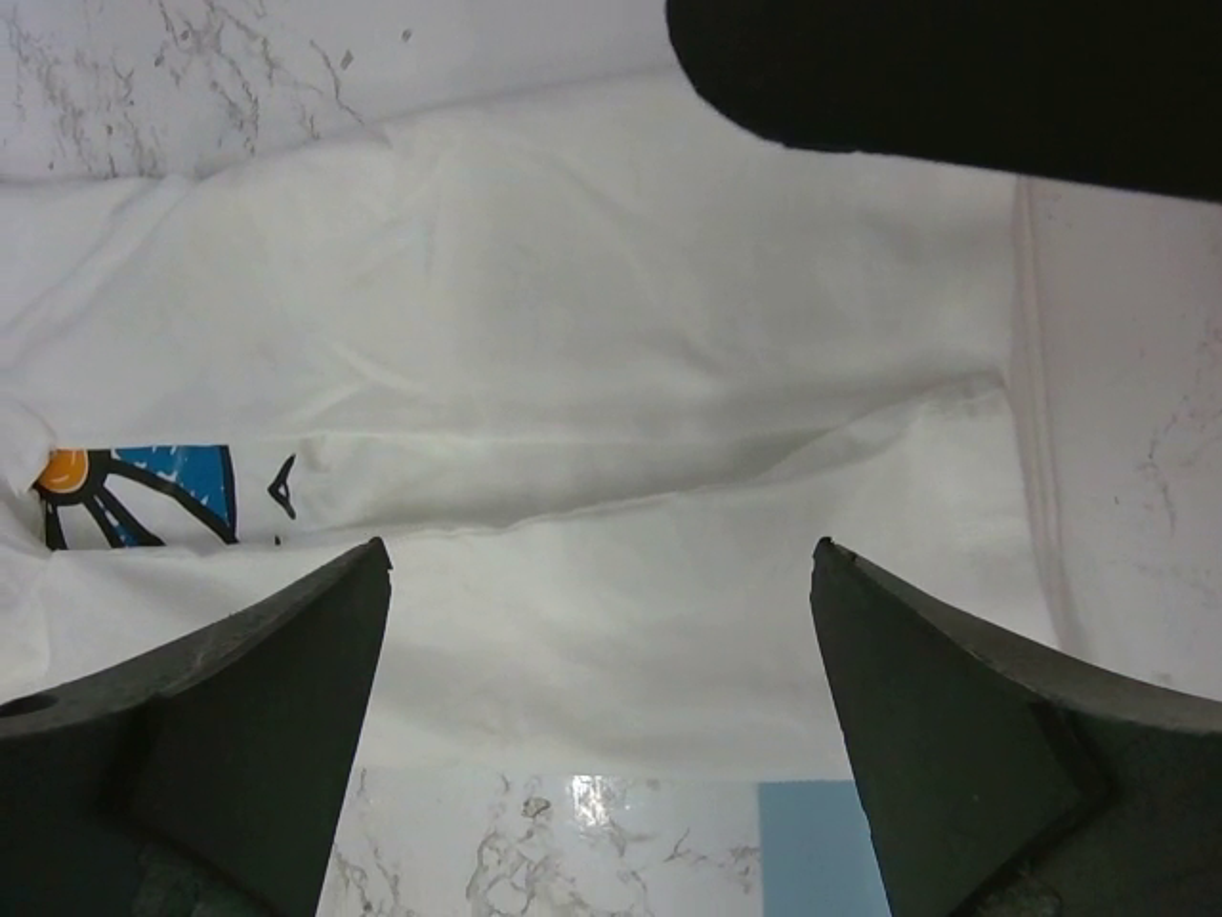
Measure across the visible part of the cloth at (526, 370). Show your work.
Physical span ≈ 25.1 cm
Opposite edges: (526, 98), (526, 768)
Apparent span = 768 − 98 = 670 px
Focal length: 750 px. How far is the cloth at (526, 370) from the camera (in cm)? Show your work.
Depth = focal length × physical span ÷ apparent span = 750 × 25.1 ÷ 670 = 28.1 cm
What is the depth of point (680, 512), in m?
0.266
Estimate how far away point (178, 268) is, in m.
0.302
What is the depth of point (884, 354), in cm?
24.2
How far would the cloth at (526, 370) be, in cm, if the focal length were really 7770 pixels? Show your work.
Depth = focal length × physical span ÷ apparent span = 7770 × 25.1 ÷ 670 = 291.1 cm
